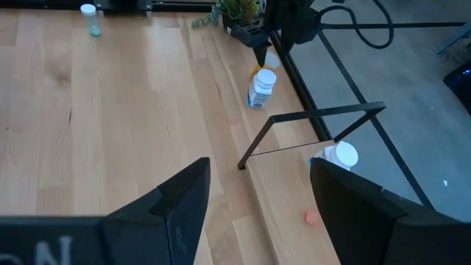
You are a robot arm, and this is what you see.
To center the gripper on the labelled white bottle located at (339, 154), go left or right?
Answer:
Right.
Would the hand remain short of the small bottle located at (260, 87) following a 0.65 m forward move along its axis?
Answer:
No.
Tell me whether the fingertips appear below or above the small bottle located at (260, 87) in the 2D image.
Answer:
Below.
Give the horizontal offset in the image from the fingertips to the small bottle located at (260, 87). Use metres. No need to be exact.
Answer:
Right by 0.04 m.
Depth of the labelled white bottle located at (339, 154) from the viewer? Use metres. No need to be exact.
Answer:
0.37 m.
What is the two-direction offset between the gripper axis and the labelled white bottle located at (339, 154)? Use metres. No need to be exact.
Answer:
Right by 0.15 m and down by 0.11 m.
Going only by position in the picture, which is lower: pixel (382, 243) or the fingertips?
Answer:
Pixel (382, 243).
